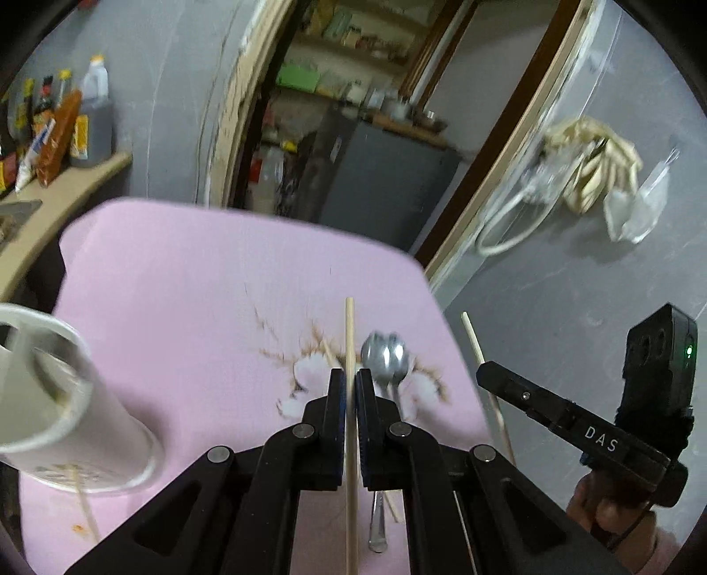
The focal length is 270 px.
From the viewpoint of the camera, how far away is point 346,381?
0.393 feet

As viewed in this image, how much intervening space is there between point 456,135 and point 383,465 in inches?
53.48

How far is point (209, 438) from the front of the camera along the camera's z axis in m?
0.173

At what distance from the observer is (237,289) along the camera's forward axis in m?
0.276

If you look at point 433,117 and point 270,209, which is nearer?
point 433,117

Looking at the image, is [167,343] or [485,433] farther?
[485,433]

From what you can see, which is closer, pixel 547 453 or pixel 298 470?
pixel 298 470

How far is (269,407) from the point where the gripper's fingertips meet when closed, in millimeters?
116

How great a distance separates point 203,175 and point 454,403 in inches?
25.45

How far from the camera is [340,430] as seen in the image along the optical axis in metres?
0.082

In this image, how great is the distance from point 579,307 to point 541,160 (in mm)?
409

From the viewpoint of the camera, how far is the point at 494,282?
78.8 cm

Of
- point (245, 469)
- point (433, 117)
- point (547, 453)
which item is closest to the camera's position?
point (245, 469)

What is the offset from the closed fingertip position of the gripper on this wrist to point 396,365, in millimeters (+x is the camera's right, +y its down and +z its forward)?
(49, 24, 145)

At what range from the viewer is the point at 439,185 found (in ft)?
3.415

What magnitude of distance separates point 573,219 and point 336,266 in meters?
0.660

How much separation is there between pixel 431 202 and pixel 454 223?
1.201 feet

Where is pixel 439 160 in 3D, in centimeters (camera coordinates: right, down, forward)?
(36.4, -59.8, 94.2)

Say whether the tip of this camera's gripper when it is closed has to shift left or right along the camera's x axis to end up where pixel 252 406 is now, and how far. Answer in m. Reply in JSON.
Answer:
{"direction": "left", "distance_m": 0.081}

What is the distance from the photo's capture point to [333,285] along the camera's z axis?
33.6 cm

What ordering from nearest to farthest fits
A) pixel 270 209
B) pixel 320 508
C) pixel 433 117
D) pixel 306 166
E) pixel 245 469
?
1. pixel 245 469
2. pixel 320 508
3. pixel 433 117
4. pixel 306 166
5. pixel 270 209

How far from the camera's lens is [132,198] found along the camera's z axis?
0.465 meters

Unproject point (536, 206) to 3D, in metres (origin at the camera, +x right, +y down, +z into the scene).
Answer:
(0.518, -0.282, 0.584)

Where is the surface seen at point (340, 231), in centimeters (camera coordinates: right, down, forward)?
(-3.8, -32.5, 111.8)

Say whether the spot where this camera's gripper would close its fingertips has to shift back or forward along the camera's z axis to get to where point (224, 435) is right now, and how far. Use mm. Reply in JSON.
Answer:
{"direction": "forward", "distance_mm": 49}

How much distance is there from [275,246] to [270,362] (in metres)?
0.156

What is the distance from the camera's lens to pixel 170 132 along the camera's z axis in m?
0.393
